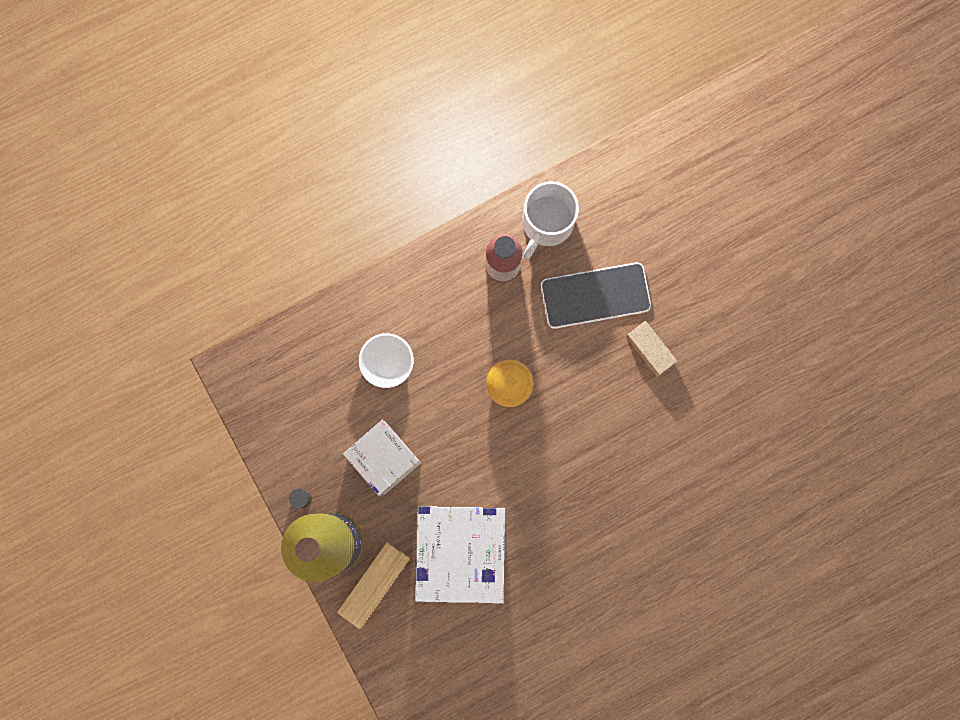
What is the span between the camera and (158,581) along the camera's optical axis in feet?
8.33

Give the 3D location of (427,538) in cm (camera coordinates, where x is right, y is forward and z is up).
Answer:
(-7.4, 187.3, -25.3)

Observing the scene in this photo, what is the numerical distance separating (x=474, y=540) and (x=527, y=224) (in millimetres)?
466

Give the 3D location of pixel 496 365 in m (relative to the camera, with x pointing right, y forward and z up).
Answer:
(0.024, 1.935, -0.008)

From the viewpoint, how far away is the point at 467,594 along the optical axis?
186.5 cm

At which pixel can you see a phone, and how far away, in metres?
[595, 295], 1.985 metres

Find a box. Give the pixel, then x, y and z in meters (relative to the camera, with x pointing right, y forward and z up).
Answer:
(651, 348), at (0.254, 1.956, 0.017)

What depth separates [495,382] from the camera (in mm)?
1919

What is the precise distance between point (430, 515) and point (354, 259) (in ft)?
2.83

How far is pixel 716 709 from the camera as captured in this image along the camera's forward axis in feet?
6.32

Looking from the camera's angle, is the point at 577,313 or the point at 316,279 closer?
the point at 577,313

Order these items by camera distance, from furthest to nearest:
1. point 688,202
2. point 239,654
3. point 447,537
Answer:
point 239,654
point 688,202
point 447,537

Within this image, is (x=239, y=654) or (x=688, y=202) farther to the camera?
(x=239, y=654)

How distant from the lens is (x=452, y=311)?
1.99 m

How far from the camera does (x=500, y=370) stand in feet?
6.30

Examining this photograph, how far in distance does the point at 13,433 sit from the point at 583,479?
4.009ft

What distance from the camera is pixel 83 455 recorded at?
256.5 centimetres

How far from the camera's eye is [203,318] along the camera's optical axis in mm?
2596

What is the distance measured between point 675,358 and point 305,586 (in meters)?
0.96
